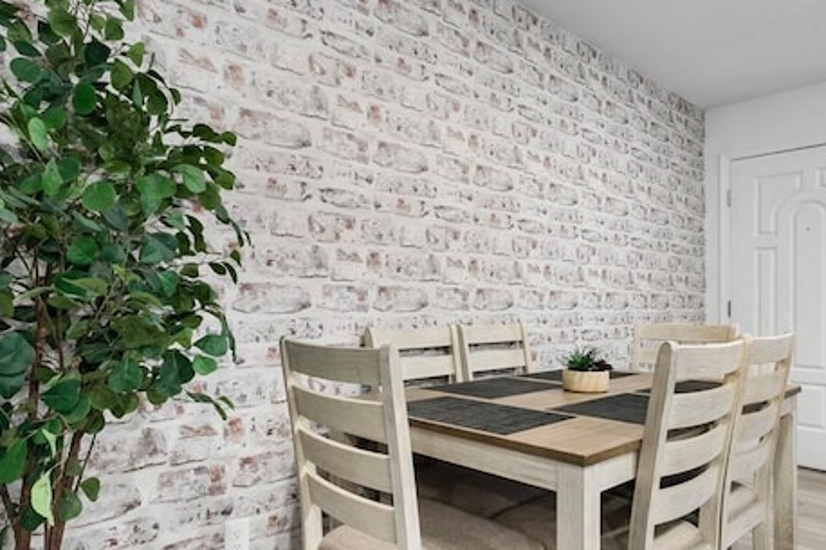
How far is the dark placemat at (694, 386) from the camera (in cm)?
209.5
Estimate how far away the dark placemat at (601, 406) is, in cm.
172.4
